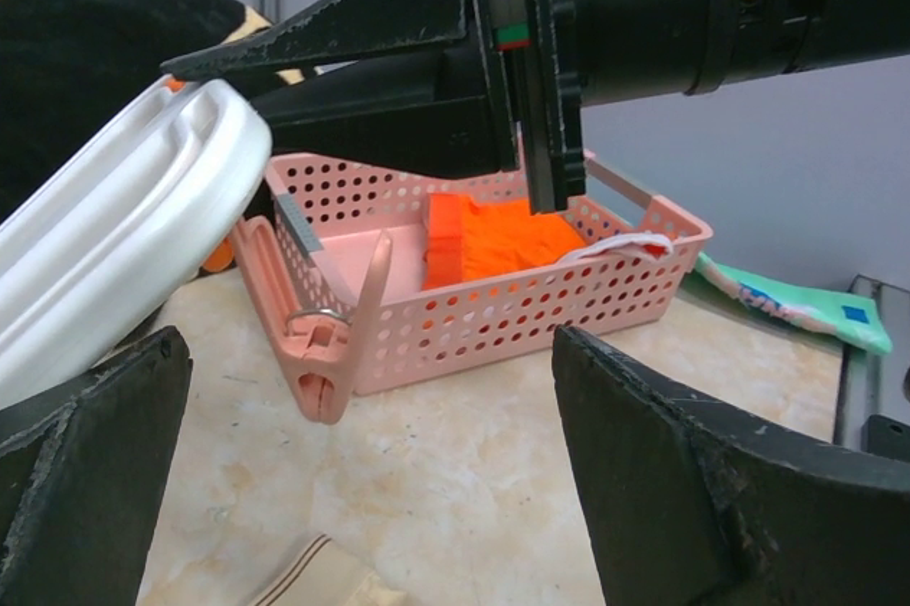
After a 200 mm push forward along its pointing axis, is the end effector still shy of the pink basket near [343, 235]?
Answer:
Yes
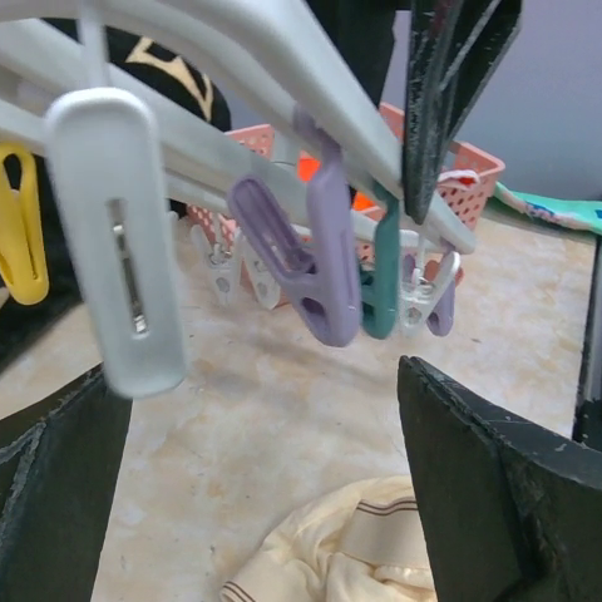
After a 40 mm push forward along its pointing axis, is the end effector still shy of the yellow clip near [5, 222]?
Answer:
Yes
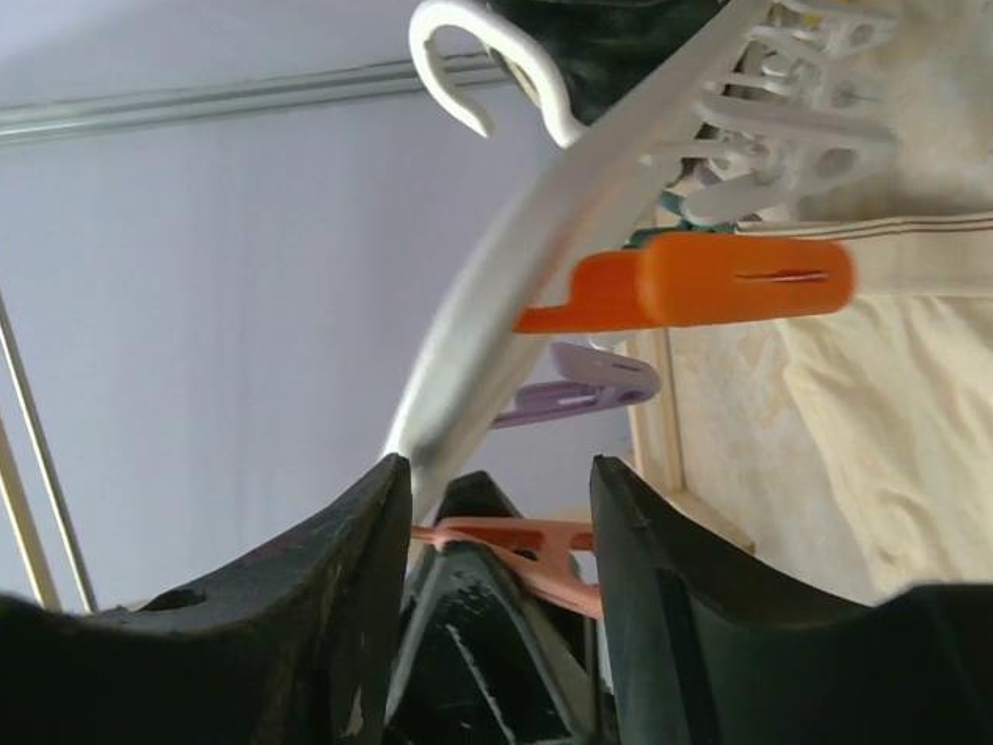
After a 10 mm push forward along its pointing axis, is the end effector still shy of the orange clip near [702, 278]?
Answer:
Yes
